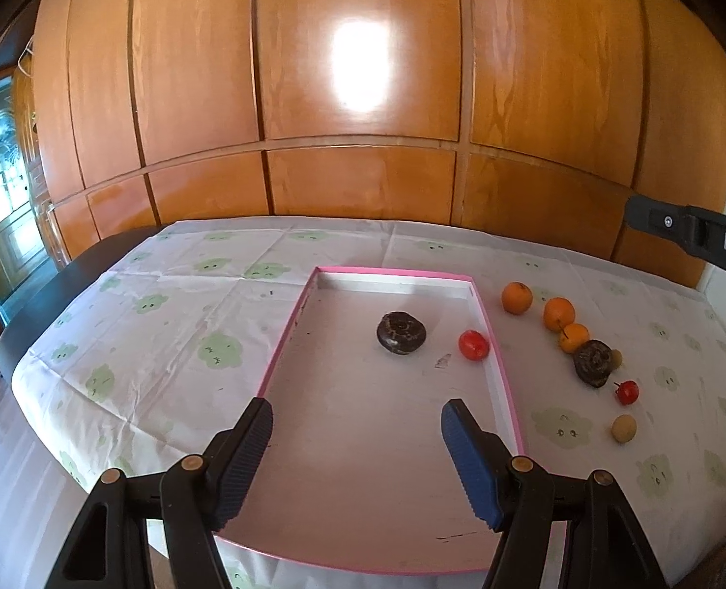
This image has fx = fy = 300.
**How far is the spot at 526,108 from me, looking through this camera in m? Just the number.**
0.406

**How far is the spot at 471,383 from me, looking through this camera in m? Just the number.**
0.251

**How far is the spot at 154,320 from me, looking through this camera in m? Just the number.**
0.335

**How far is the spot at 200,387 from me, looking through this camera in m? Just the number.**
0.249

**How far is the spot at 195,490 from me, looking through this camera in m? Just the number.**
0.055

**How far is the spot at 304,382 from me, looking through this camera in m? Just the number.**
0.254

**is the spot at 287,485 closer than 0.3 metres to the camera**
Yes

